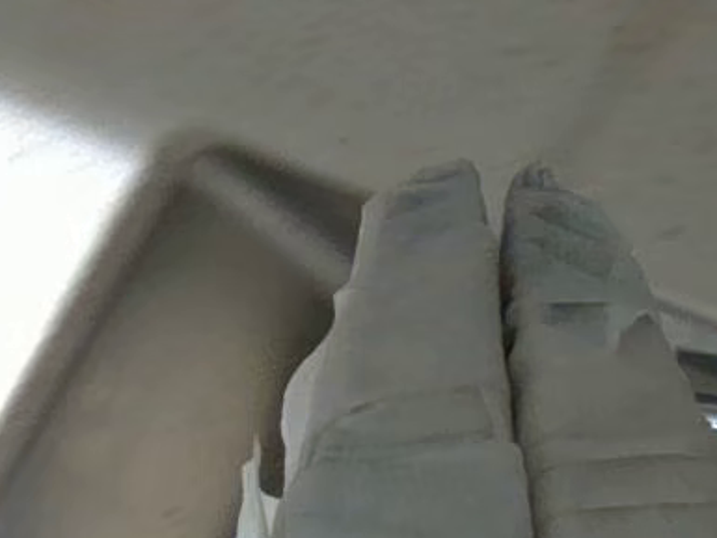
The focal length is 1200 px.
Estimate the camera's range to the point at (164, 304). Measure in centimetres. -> 38.1 cm.
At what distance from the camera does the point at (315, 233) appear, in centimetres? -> 37.8 cm.
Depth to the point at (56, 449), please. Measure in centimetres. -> 37.8 cm.
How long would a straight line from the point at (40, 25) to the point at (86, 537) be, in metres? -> 0.175 m.
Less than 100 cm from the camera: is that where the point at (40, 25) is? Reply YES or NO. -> YES.
